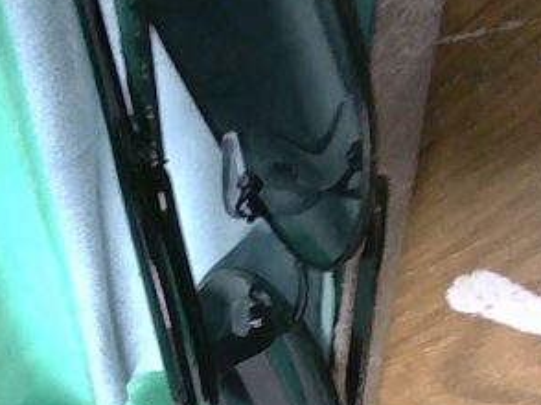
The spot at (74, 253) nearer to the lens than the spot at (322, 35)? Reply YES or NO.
NO
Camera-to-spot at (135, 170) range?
9.6 cm
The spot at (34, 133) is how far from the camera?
12.3 cm
